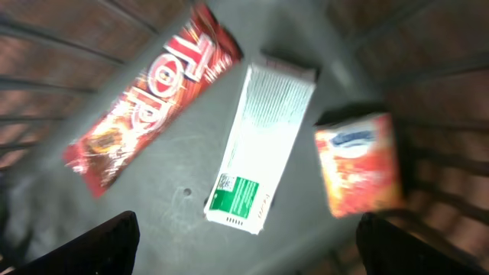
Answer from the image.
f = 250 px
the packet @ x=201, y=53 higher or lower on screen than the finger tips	higher
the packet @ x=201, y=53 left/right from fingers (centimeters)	3.3 left
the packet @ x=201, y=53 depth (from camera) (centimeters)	18.5
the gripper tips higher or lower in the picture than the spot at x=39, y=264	higher
